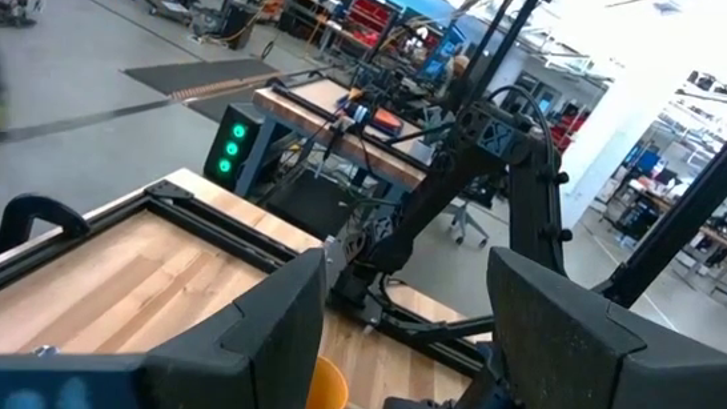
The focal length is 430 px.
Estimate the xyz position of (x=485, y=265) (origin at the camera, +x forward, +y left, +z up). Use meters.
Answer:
(3.408, -0.967, -0.485)

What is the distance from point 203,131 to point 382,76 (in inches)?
71.02

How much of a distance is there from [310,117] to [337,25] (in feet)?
12.824

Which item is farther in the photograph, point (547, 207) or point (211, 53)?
point (211, 53)

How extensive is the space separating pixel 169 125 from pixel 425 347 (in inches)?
107.68

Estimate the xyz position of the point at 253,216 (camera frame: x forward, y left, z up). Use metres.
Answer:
(0.828, 0.209, -0.023)

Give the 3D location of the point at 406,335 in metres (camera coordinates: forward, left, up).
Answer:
(0.715, -0.072, -0.215)

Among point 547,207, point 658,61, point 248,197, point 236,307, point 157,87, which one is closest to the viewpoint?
point 236,307

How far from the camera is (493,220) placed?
4.273 metres

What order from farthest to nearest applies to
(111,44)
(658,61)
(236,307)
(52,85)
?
(658,61) → (111,44) → (52,85) → (236,307)

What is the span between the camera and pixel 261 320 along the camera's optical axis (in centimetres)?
6.8

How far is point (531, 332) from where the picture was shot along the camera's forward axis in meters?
0.083

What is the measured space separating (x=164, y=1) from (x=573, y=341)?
6013 millimetres

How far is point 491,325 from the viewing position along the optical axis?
0.688m

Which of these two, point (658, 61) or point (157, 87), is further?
point (658, 61)

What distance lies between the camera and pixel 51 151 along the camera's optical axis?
6.949 ft

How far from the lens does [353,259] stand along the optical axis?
707mm

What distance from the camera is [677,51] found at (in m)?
4.233

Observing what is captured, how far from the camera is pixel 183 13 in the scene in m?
5.117

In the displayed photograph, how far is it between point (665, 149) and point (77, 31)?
6.312 m

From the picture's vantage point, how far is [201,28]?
5116mm

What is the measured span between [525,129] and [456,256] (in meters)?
2.929

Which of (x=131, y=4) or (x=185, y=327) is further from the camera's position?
(x=131, y=4)
